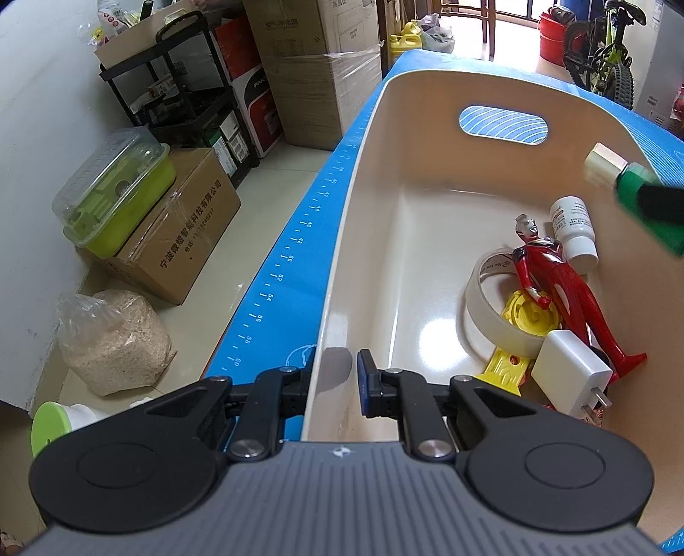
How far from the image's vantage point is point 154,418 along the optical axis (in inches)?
2.43

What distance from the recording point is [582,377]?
12.6cm

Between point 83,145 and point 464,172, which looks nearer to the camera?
point 464,172

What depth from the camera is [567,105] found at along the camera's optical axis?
0.182 meters

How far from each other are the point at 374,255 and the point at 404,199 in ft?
0.370

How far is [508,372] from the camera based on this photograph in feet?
0.572

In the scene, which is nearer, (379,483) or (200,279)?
(379,483)

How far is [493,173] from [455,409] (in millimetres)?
245

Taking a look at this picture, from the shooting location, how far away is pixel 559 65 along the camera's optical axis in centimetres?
134.9

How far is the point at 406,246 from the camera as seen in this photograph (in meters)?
0.256

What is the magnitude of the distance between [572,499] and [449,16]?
256.0 centimetres

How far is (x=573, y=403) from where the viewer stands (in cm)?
13.0

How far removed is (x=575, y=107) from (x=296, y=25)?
780mm

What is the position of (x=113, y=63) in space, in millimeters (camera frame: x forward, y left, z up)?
(551, 629, 598)

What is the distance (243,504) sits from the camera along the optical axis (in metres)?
0.043

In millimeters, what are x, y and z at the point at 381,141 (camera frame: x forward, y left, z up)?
(185, -24, 86)

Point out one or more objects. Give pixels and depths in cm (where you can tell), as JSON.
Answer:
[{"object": "yellow toy", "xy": [526, 316], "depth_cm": 18.8}, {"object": "green lidded container", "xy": [115, 188], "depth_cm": 59.9}, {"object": "green bottle", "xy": [637, 192]}, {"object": "tape roll", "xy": [478, 299], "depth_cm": 18.9}, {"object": "white bottle", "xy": [573, 226], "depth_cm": 20.8}, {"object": "white charger", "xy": [568, 377], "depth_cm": 13.6}]

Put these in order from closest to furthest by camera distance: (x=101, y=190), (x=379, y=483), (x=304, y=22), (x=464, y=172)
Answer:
(x=379, y=483)
(x=464, y=172)
(x=101, y=190)
(x=304, y=22)
